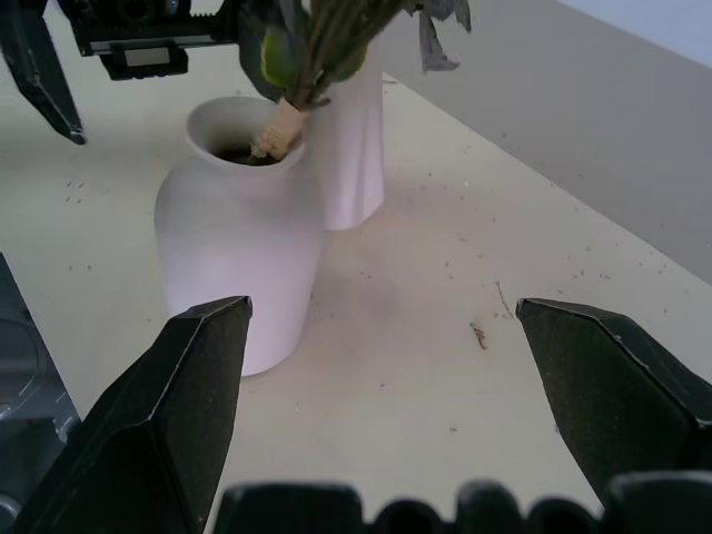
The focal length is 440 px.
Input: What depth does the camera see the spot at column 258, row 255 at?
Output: 7.3 inches
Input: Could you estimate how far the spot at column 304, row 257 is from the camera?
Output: 8.1 inches
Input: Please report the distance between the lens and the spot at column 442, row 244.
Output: 13.4 inches
